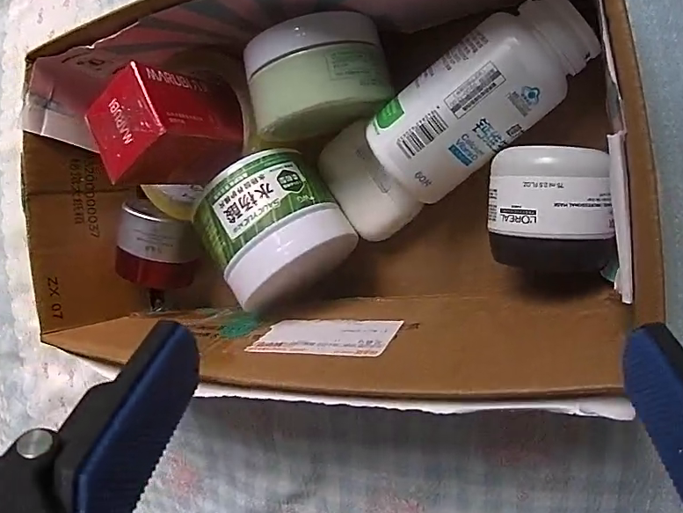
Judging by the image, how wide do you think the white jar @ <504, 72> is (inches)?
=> Best guess: 1.8 inches.
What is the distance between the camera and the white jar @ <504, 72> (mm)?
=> 212 millimetres.
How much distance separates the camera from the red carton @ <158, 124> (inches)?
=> 8.3 inches or so.
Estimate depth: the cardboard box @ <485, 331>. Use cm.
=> 20.9 centimetres or so.
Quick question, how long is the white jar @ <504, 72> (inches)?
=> Probably 4.1 inches.
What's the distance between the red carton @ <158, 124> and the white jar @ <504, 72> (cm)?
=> 14.6 centimetres
